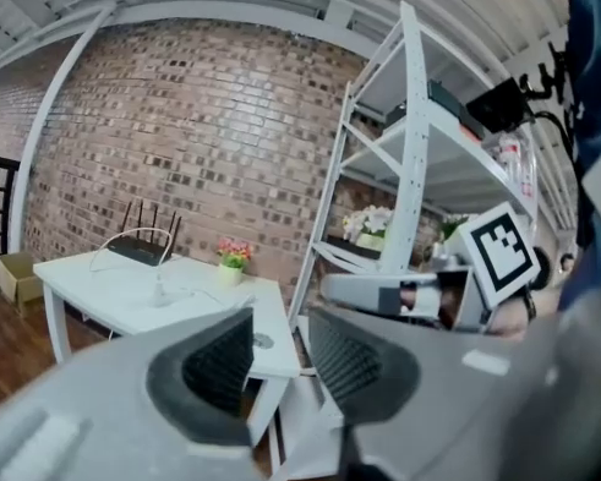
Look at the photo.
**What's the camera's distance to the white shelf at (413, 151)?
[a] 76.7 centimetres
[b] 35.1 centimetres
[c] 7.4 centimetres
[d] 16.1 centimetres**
[b]

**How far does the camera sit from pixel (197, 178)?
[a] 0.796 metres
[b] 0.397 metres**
[a]

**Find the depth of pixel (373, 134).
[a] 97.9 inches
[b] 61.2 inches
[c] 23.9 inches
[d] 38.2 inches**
[d]

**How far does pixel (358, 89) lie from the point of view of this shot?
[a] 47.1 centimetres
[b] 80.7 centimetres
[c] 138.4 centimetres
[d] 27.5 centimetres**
[b]

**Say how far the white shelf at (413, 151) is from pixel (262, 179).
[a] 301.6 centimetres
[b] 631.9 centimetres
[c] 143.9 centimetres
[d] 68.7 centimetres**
[d]

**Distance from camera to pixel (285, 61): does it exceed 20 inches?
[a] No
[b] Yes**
[b]

